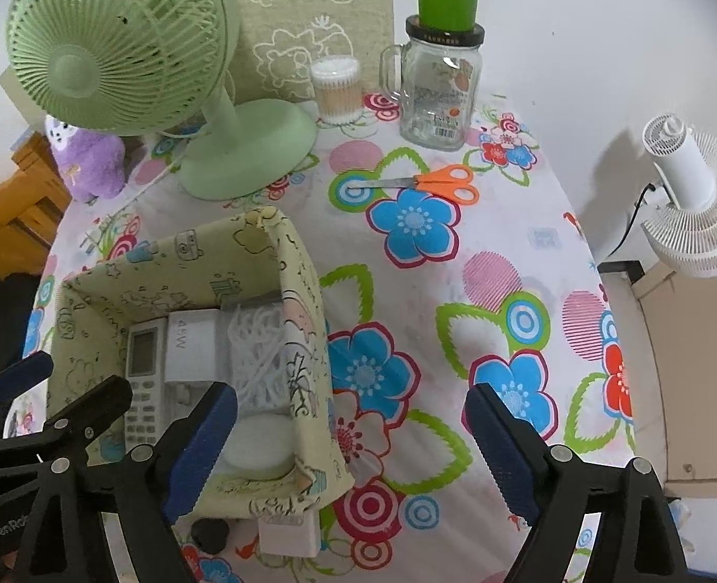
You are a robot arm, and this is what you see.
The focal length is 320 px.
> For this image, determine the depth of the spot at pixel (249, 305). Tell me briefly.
228 millimeters or so.
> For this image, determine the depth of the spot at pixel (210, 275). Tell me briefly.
199 millimeters or so.
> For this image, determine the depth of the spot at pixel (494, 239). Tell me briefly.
268 millimeters or so.
